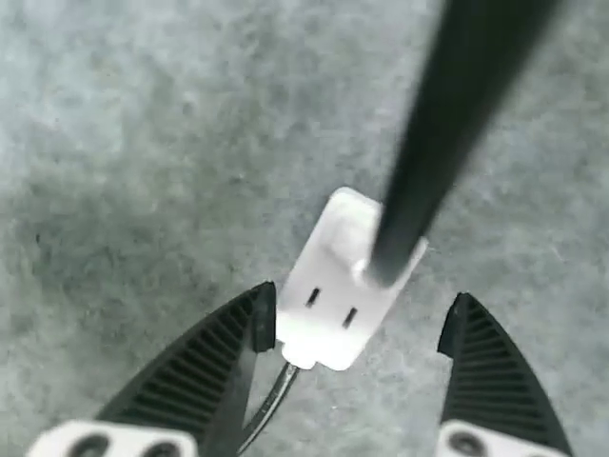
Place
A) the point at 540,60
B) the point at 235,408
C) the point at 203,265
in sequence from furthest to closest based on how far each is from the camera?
the point at 203,265, the point at 540,60, the point at 235,408

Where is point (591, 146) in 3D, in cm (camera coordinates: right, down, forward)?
(8.2, -2.4, 12.7)

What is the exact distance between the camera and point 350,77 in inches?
5.02

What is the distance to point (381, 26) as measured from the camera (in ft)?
0.406

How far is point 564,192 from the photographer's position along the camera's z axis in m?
0.131

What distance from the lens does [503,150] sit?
0.424 feet

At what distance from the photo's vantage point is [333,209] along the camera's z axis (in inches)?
5.01

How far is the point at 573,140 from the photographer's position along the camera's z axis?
12.7cm

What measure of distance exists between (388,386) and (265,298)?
6.3 centimetres

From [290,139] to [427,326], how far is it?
3.00 inches

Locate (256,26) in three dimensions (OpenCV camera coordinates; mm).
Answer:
(-17, -59, 126)

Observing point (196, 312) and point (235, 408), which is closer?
point (235, 408)

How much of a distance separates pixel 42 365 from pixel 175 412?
106mm

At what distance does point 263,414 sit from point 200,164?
92mm

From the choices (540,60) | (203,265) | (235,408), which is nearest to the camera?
(235,408)

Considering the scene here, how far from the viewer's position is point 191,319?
149mm

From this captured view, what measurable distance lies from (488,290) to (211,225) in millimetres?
93

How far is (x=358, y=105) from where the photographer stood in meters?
0.129

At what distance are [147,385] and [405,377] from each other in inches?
3.66

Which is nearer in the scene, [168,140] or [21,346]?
[168,140]

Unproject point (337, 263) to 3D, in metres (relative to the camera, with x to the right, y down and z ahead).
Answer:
(0.007, 0.010, 0.126)

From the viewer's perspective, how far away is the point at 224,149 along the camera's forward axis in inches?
5.28

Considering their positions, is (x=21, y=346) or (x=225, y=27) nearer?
(x=225, y=27)
